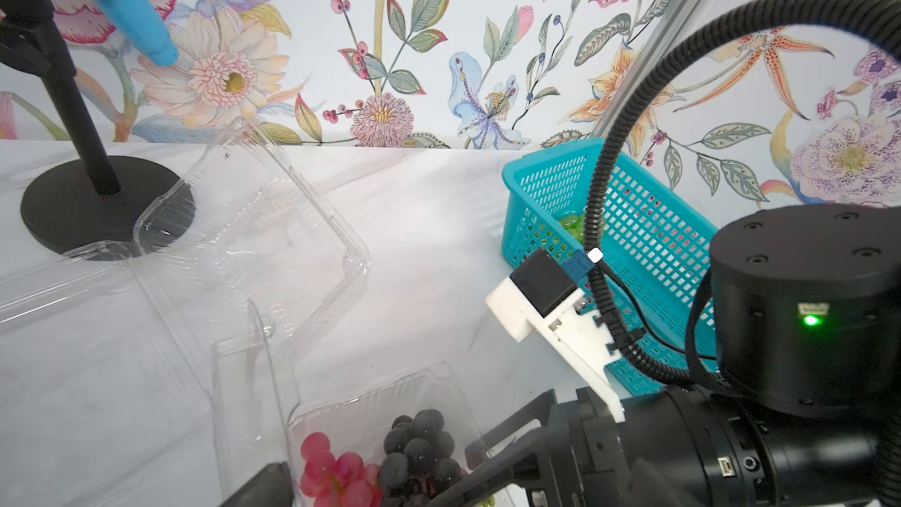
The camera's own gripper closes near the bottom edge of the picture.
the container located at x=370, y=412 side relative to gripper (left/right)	left
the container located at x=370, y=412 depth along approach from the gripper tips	14.9cm
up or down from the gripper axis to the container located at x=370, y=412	down
